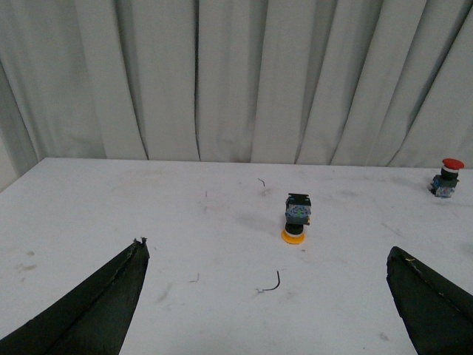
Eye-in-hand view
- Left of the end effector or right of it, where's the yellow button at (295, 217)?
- right
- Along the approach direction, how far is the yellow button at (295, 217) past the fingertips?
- 28.4 cm
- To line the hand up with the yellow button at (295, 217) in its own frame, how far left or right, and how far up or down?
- 8.1 cm right and 20.3 cm down
